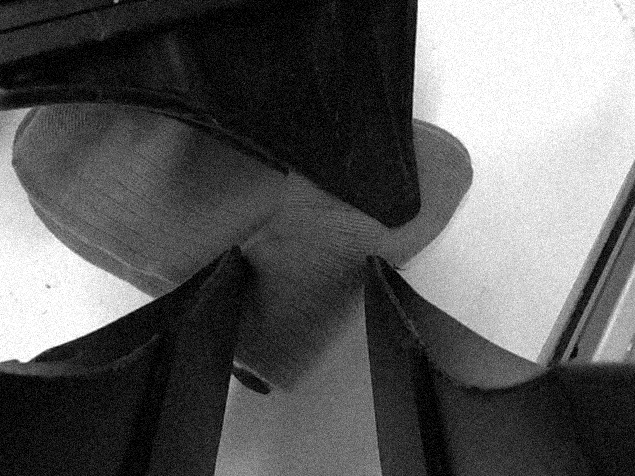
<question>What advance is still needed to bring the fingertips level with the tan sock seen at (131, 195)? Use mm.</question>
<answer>around 31 millimeters</answer>
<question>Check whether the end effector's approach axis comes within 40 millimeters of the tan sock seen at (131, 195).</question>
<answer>no</answer>
